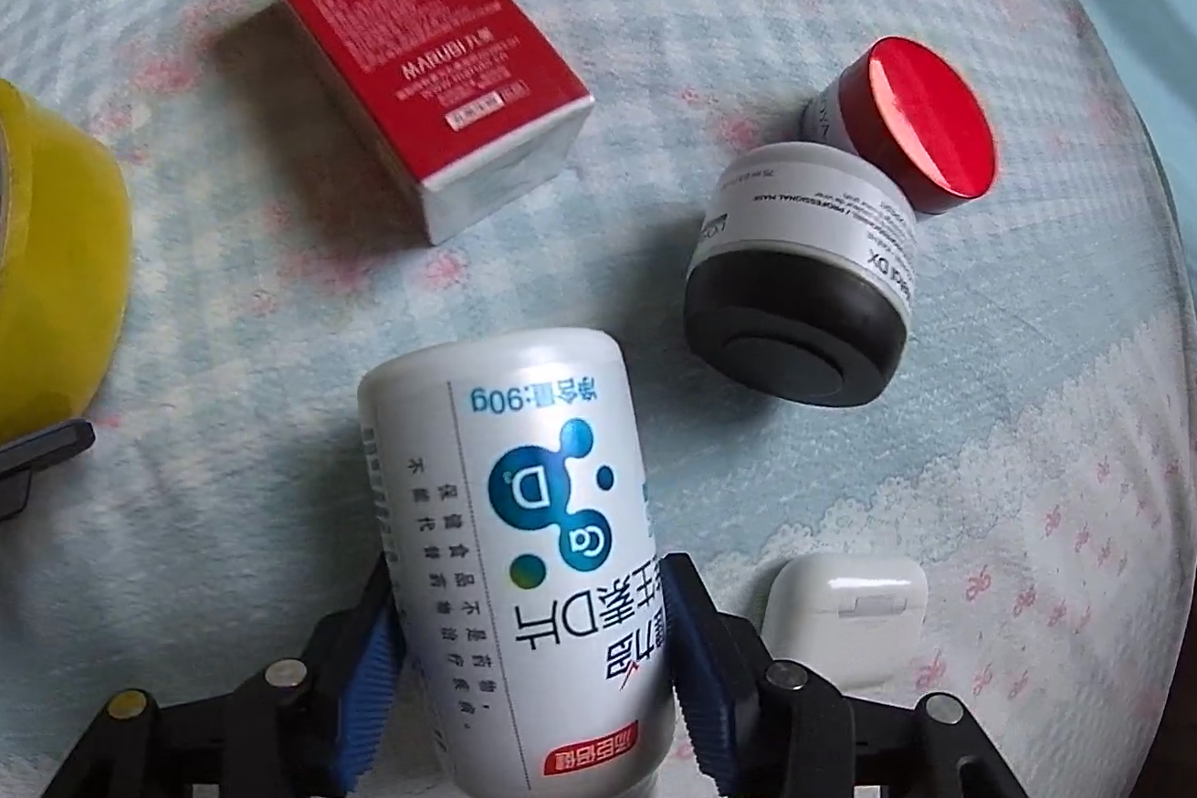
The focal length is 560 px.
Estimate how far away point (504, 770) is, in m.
0.080
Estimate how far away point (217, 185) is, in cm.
12.4
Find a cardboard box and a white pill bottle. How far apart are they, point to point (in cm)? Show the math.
Cardboard box: at (473, 111), depth ≈ 9.6 cm
White pill bottle: at (503, 454), depth ≈ 7.9 cm
Gap across the image ≈ 6.5 cm
Depth gap = 9.6 - 7.9 = 1.7 cm
Total distance = √(gap across the image² + depth gap²) = √(6.5² + 1.7²) = 6.7 cm
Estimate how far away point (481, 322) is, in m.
0.134
